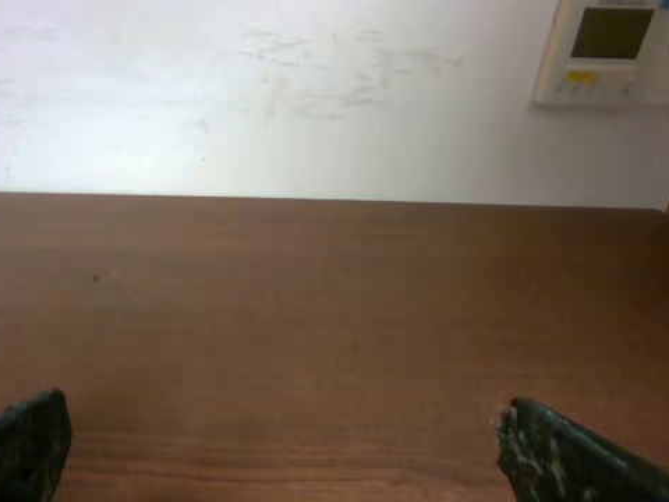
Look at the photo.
### Which is nearer to us in this shot, the spot at pixel (197, 154) or the spot at pixel (114, 437)?
The spot at pixel (114, 437)

### From the camera, how far is the spot at pixel (36, 407)?
3.1 in

### Estimate depth: the spot at pixel (340, 103).
22.7 in

### Estimate how far from the lens the spot at pixel (229, 135) is.
22.8 in

### Which object, the spot at pixel (586, 130) or the spot at pixel (576, 445), has more distance to the camera?
The spot at pixel (586, 130)

